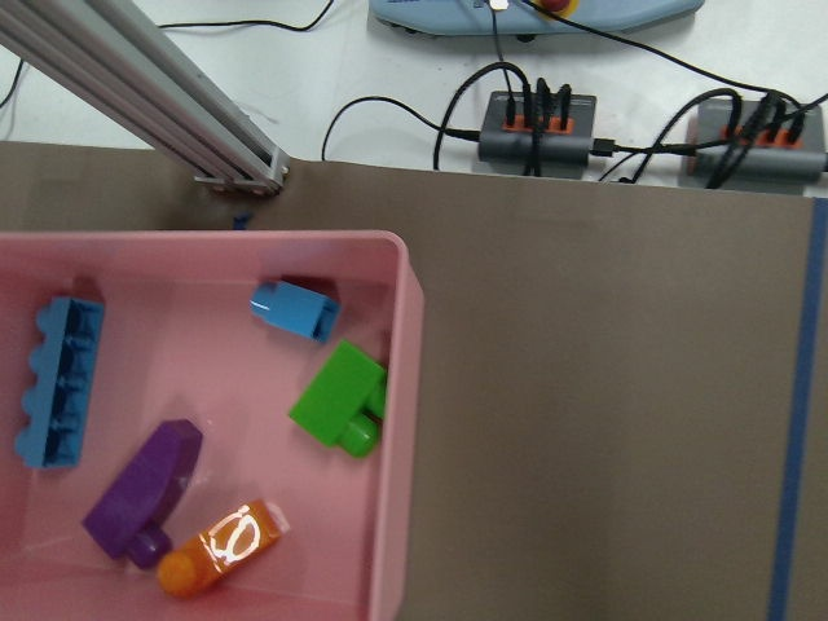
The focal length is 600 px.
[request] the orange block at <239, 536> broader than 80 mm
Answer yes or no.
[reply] no
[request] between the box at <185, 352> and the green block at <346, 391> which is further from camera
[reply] box
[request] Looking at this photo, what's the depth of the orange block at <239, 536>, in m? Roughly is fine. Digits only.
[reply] 0.40
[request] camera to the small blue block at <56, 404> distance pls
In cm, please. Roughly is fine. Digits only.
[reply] 45
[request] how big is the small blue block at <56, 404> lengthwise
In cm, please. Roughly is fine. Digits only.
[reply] 13
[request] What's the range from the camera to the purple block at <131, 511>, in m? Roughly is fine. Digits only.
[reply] 0.41
